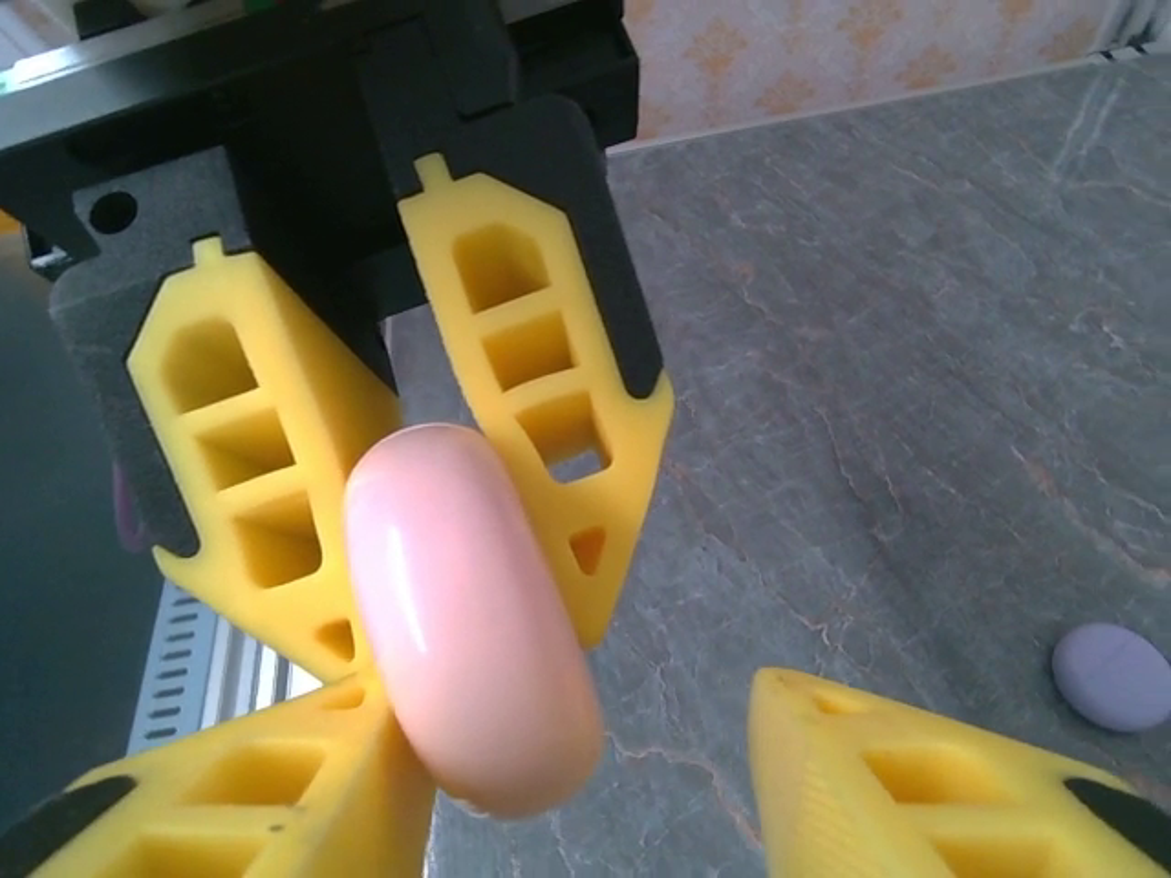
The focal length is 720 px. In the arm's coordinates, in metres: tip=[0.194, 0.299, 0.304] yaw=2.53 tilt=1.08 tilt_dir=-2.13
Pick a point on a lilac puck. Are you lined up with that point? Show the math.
Lilac puck: pixel (1111, 675)
Spot straight below the gripper: (595, 701)
Error right in the image ≈ 0.217 m
Error up in the image ≈ 0.075 m
Image right, in the arm's axes = (cos(yaw), sin(yaw)) = (cos(2.53), sin(2.53)) = (-0.819, 0.574)
Image up, in the arm's axes = (-sin(yaw), cos(yaw)) = (-0.574, -0.819)
Move = error right × image right + error up × image up = 0.217 × (-0.819, 0.574) + 0.075 × (-0.574, -0.819) = (-0.221, 0.063) m
New position = tip + move = (0.194, 0.299) + (-0.221, 0.063) = (-0.027, 0.362) m
Distance to move = √((-0.221)² + 0.063²) = 0.230 m
Lined up (within 0.02 m)? 0.230 ≥ 0.02, so no
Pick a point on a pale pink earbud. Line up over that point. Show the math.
Pale pink earbud: pixel (482, 663)
Spot straight below the gripper: (595, 701)
Error right in the image ≈ -0.009 m
Error up in the image ≈ -0.003 m
Image right, in the arm's axes = (cos(yaw), sin(yaw)) = (cos(2.53), sin(2.53)) = (-0.819, 0.574)
Image up, in the arm's axes = (-sin(yaw), cos(yaw)) = (-0.574, -0.819)
Move = error right × image right + error up × image up = -0.009 × (-0.819, 0.574) + (-0.003) × (-0.574, -0.819) = (0.009, -0.003) m
New position = tip + move = (0.194, 0.299) + (0.009, -0.003) = (0.203, 0.296) m
Distance to move = √(0.009² + (-0.003)²) = 0.009 m
Lined up before the move (within 0.02 m)? 0.009 < 0.02, so yes
